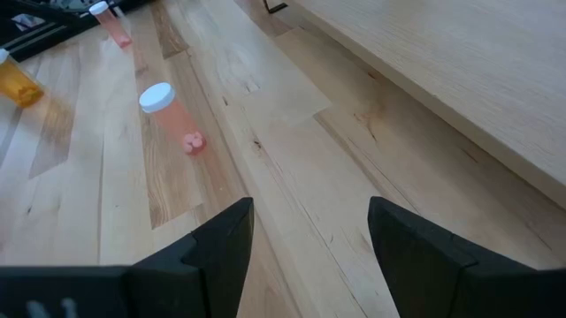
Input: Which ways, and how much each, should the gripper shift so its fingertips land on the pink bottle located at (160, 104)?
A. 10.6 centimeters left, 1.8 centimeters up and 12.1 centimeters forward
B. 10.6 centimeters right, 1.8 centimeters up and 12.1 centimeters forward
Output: A.
